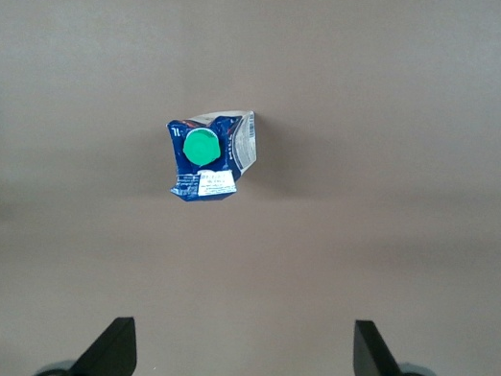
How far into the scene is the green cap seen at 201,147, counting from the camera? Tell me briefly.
The green cap seen at 201,147 has a depth from the camera of 33.7 centimetres.
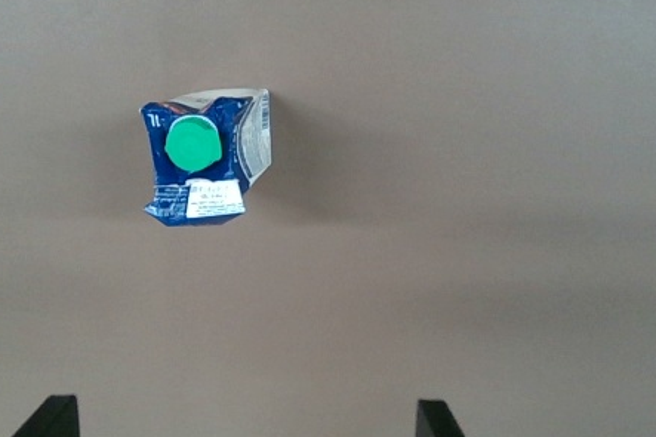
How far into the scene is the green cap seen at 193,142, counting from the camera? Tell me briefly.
The green cap seen at 193,142 has a depth from the camera of 34.1 centimetres.
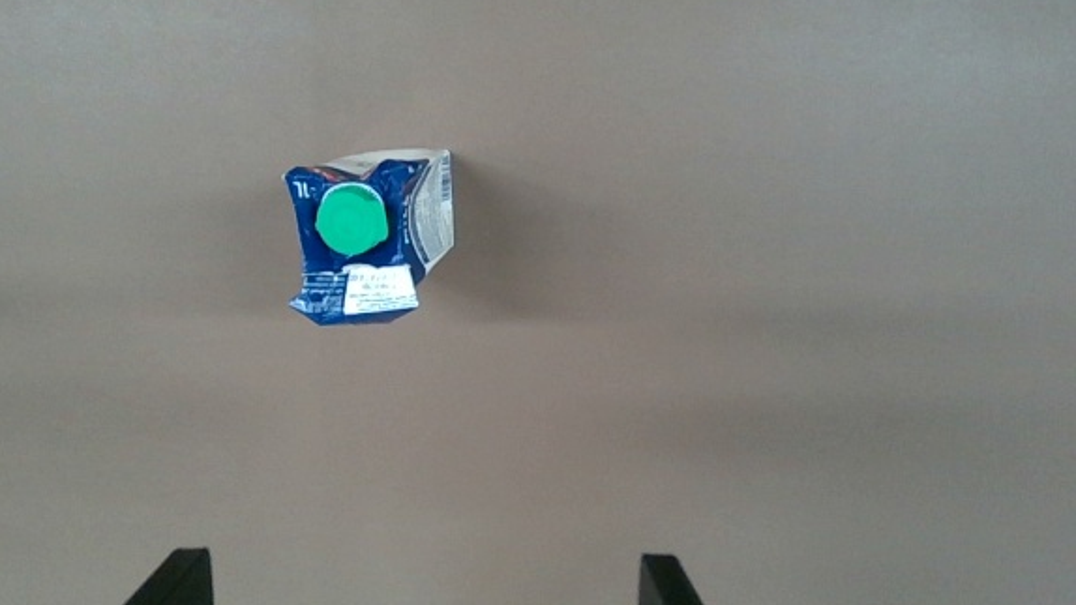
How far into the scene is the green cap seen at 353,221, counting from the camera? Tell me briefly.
The green cap seen at 353,221 has a depth from the camera of 33.8 centimetres.
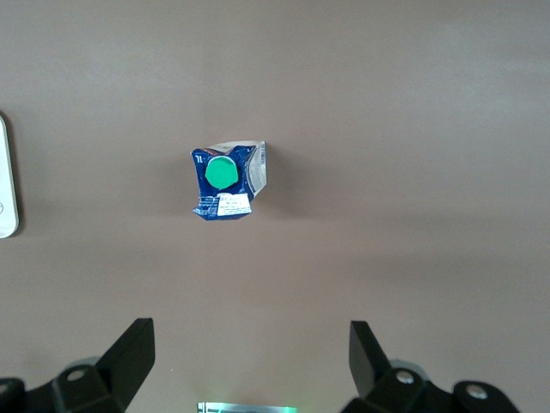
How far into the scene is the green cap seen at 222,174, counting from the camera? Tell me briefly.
The green cap seen at 222,174 has a depth from the camera of 34.3 centimetres.
